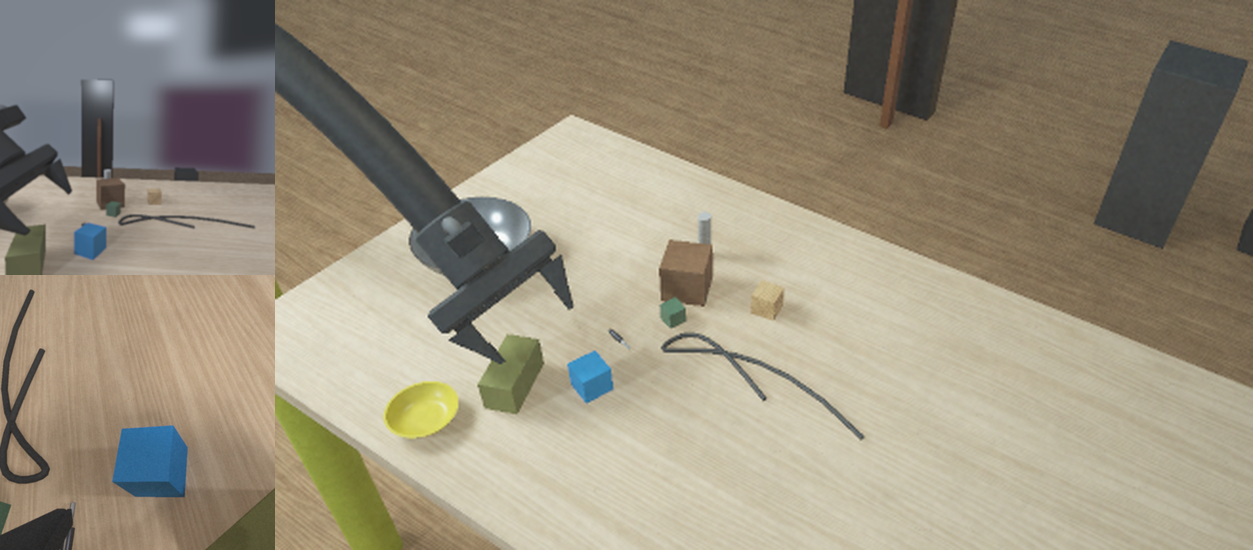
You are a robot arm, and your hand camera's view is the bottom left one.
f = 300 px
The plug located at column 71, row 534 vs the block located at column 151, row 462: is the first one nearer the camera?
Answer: No.
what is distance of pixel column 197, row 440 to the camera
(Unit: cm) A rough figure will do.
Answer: 22 centimeters.
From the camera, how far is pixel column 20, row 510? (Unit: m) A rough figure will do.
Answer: 0.25 meters.
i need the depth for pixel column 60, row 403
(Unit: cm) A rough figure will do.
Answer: 30 centimeters.
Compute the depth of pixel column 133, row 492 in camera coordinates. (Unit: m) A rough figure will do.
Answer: 0.21 meters.
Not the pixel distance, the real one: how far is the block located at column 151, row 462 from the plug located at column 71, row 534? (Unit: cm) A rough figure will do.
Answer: 8 centimeters.
